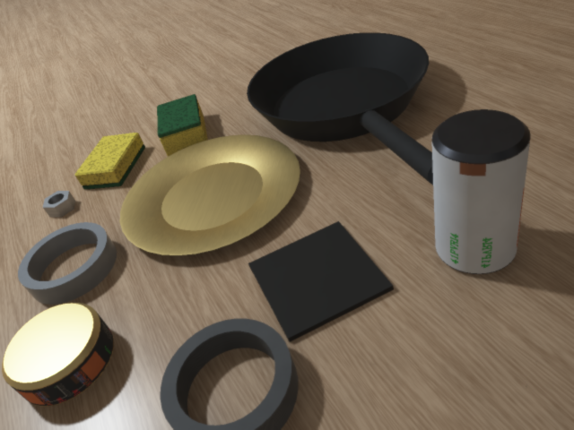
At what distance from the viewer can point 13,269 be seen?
55.2 cm

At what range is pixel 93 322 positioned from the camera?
0.41m

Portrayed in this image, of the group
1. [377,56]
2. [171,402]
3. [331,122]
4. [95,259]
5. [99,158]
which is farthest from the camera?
[377,56]

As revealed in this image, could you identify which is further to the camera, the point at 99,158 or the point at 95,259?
the point at 99,158

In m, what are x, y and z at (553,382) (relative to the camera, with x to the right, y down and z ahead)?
(0.179, 0.113, 0.326)

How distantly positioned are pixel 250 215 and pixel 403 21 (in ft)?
1.69

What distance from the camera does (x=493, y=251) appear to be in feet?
1.25

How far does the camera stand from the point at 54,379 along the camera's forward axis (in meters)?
0.38

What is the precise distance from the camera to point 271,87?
0.70m

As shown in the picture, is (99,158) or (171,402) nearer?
(171,402)

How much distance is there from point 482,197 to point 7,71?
113.8 cm

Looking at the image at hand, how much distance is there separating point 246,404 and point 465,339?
6.73 inches

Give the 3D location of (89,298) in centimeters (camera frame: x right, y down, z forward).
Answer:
(-19.8, 8.4, 48.8)

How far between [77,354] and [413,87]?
1.472ft

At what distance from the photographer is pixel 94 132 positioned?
772 mm

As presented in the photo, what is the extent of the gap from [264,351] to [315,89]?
1.422 ft

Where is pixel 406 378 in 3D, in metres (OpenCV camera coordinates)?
(0.086, 0.118, 0.351)

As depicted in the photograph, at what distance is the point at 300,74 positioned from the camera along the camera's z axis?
2.403ft

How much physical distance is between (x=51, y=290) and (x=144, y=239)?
102mm

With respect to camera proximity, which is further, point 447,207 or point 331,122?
point 331,122

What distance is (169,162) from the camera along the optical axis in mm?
626

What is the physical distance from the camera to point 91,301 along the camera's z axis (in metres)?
0.48

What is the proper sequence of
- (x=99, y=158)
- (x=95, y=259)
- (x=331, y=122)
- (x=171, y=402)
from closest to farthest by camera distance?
(x=171, y=402), (x=95, y=259), (x=331, y=122), (x=99, y=158)
